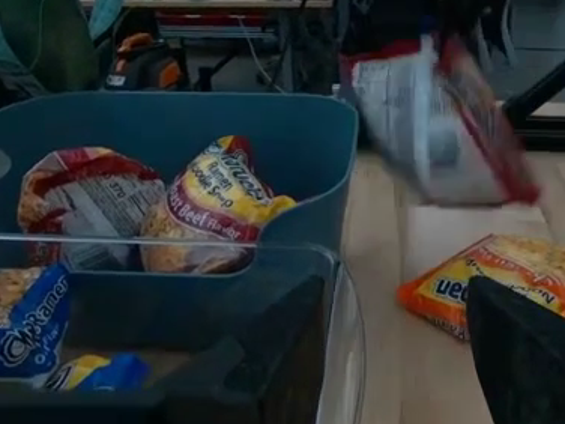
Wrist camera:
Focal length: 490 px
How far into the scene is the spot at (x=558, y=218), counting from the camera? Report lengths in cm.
~43.1 cm
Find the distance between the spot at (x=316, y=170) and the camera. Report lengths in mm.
~413 mm
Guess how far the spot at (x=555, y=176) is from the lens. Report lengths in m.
~0.501 m
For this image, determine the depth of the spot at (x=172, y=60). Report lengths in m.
~2.542 m
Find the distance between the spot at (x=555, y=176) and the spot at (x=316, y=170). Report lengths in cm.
~28.7 cm
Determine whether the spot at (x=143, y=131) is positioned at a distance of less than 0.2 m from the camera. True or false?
False
